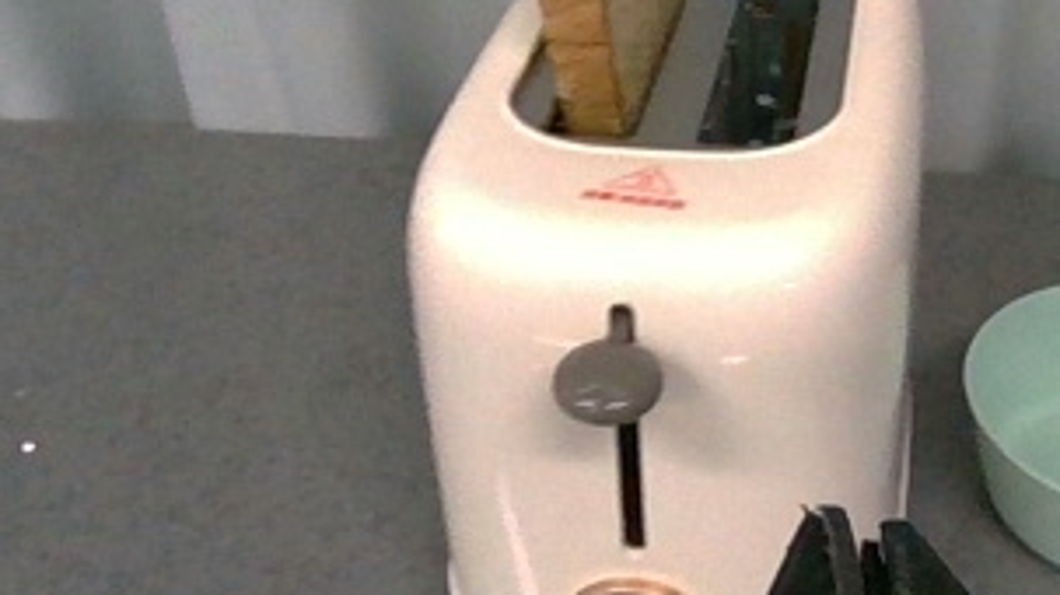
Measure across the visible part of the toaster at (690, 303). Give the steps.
Real span ≈ 12.0 cm
Opposite edges: (415, 296), (908, 309)
Apparent span = √((908 - 415)² + (309 - 296)²) = 493 px
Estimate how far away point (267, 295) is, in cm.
57.6
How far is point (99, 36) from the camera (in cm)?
69.0
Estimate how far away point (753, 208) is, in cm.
32.0
